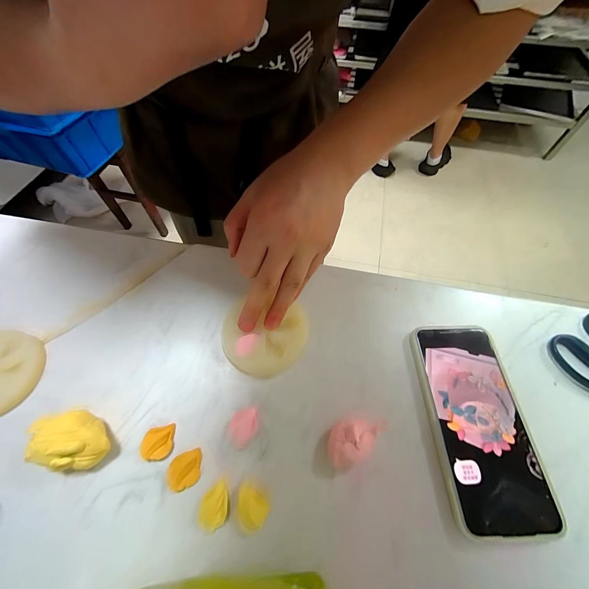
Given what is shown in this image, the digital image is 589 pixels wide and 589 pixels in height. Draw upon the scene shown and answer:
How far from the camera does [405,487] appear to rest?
0.701 feet

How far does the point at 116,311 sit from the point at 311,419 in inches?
9.01

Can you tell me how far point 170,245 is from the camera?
0.325 m

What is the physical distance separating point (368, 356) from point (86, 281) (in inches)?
12.57

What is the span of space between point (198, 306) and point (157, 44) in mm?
213

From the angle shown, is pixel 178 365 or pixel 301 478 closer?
pixel 301 478

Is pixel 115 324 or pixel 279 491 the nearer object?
pixel 279 491

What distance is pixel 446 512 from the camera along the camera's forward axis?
0.205m

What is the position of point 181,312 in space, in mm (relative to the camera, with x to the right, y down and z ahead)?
(-120, 19, 285)

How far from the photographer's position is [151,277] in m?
0.305

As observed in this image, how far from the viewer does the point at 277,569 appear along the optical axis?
0.191m

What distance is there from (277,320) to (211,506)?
15.3cm

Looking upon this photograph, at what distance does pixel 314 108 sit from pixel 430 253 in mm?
1268

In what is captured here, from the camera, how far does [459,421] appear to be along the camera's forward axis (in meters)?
0.226

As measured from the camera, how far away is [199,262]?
1.024ft

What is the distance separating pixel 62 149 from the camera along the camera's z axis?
2.732 ft

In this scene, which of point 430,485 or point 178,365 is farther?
point 178,365

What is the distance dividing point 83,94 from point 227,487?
0.935 feet

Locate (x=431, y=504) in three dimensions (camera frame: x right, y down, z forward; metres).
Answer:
(0.106, 0.162, 0.207)

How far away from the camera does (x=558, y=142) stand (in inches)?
77.41

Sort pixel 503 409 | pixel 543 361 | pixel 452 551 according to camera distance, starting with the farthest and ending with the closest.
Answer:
pixel 543 361, pixel 503 409, pixel 452 551

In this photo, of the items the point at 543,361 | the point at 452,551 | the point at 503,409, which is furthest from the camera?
the point at 543,361

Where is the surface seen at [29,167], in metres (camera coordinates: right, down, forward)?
(-1.315, -0.629, 1.332)
